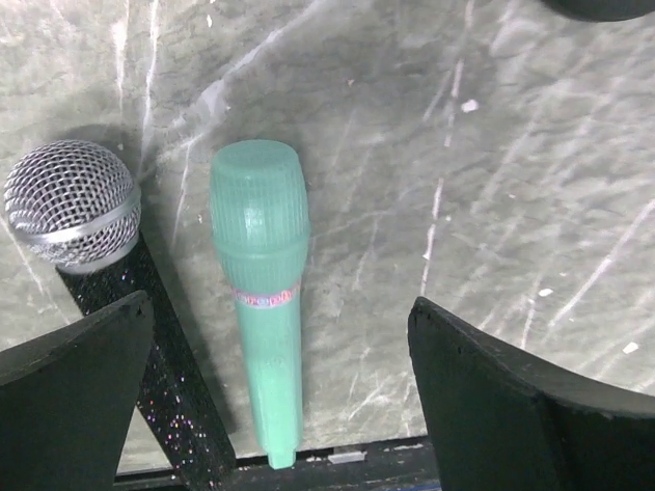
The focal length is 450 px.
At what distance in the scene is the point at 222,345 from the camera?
26.8 cm

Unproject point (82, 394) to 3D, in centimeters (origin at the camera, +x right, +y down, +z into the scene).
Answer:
(-5.5, 3.3, 9.6)

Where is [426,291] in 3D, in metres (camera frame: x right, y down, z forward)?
(0.059, 0.028, 0.275)

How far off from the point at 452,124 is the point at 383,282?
0.316ft

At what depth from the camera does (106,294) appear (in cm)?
19.0

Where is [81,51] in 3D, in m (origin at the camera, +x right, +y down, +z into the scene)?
(-0.099, -0.078, 0.174)

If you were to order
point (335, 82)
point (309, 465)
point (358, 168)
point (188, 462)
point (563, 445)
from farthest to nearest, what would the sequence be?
point (309, 465) > point (188, 462) > point (358, 168) > point (335, 82) > point (563, 445)

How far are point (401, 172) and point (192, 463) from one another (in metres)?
0.21

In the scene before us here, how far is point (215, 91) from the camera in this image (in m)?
0.19

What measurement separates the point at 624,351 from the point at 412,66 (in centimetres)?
27.9

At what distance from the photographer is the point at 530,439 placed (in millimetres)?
72

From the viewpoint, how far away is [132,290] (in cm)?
19.6

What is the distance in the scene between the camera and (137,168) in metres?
0.20

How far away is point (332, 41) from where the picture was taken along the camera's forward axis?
19.2cm

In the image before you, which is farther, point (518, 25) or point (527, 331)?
point (527, 331)

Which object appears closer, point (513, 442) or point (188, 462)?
point (513, 442)

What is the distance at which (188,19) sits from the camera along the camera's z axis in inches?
6.94

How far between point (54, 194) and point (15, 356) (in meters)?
0.09

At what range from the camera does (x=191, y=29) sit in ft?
0.58

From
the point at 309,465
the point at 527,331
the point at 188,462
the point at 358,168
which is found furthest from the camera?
the point at 309,465

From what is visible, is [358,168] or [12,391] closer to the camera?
[12,391]

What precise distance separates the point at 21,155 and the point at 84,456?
151 mm

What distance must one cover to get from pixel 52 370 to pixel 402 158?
182mm
